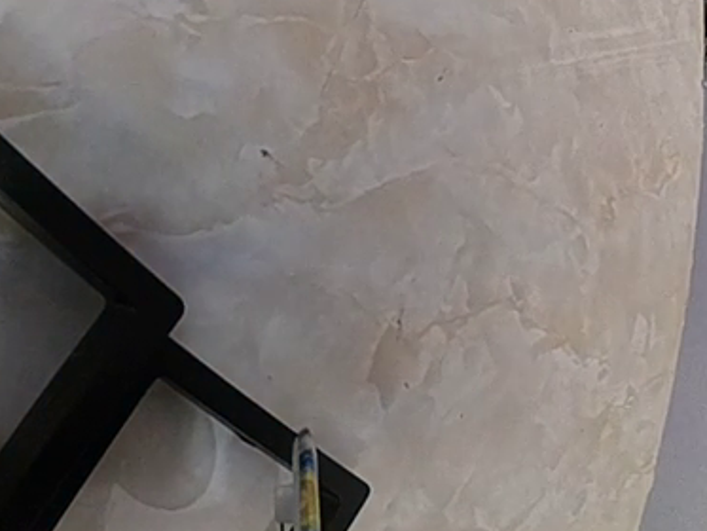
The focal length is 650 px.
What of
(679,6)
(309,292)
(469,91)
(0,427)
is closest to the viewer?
(0,427)

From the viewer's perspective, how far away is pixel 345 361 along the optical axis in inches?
6.11

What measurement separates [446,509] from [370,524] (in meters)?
0.03

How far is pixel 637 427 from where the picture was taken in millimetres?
251

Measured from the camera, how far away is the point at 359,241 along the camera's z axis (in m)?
0.16

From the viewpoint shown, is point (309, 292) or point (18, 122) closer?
point (18, 122)

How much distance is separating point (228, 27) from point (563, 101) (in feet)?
0.41

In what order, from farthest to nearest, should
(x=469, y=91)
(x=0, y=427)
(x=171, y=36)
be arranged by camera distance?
(x=469, y=91), (x=171, y=36), (x=0, y=427)

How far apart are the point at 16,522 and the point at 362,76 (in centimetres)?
12.6

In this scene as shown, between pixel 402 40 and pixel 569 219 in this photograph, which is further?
pixel 569 219

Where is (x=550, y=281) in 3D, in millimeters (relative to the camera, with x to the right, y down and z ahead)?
(65, 5, 205)

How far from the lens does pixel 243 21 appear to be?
0.14 m

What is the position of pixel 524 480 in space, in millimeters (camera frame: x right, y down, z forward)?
(58, 71, 203)

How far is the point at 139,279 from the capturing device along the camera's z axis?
0.341 feet

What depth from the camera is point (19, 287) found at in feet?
0.35

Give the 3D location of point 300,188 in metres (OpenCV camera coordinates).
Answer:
(-0.012, -0.017, 0.146)

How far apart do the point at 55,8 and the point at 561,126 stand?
0.529 feet

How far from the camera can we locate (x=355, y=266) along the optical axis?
15.6 centimetres

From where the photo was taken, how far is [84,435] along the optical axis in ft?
0.33

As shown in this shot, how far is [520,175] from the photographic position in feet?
0.64

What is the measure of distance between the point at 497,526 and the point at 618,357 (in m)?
0.09

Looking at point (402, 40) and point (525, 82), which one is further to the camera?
point (525, 82)

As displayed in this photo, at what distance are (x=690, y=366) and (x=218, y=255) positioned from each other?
28.8cm
